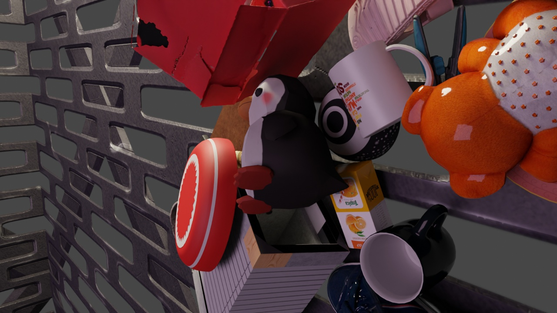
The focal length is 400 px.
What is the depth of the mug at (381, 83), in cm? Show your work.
Opposite edges: (344, 103), (427, 59)
Physical size: about 10.9 cm
Apparent size = sqrt((427 - 344)^2 + (103 - 59)^2) = 94 px
Distance from the camera = focal length * physical size / apparent size = 400 * 10.9 / 94 = 46.4 cm
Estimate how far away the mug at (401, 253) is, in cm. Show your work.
Opposite edges: (365, 280), (452, 239)
Physical size: about 11.7 cm
Apparent size = sqrt((452 - 365)^2 + (280 - 239)^2) = 96 px
Distance from the camera = focal length * physical size / apparent size = 400 * 11.7 / 96 = 48.8 cm
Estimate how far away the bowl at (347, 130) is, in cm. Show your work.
Opposite edges: (319, 109), (391, 147)
Physical size: about 11.4 cm
Apparent size = sqrt((391 - 319)^2 + (147 - 109)^2) = 81 px
Distance from the camera = focal length * physical size / apparent size = 400 * 11.4 / 81 = 56.3 cm
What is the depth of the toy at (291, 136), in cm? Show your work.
Opposite edges: (289, 76), (289, 209)
Physical size: about 18.0 cm
Apparent size = 209 - 76 = 133 px
Distance from the camera = focal length * physical size / apparent size = 400 * 18.0 / 133 = 54.1 cm
